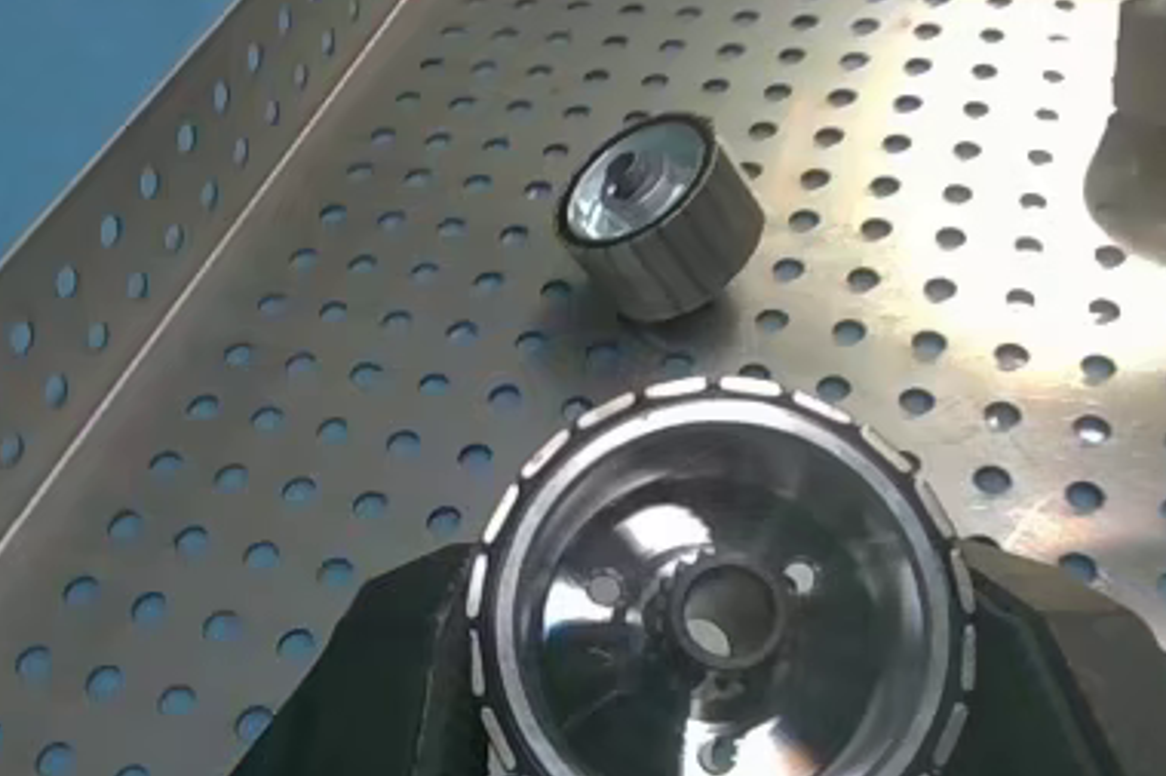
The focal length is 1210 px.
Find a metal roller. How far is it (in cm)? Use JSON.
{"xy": [661, 216], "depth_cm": 21.6}
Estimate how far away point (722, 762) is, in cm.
9.2
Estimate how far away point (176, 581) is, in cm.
21.4
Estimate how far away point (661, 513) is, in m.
0.098
